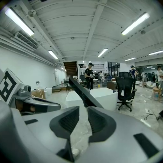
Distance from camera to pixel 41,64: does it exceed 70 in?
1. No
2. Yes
2
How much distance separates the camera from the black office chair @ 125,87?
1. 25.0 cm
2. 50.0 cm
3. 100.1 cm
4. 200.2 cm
3
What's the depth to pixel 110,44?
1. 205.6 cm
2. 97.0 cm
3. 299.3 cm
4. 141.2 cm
1
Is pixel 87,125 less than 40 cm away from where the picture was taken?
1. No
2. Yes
1
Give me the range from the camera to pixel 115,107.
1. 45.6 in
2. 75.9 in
1
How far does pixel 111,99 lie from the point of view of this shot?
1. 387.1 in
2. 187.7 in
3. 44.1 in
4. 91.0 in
3
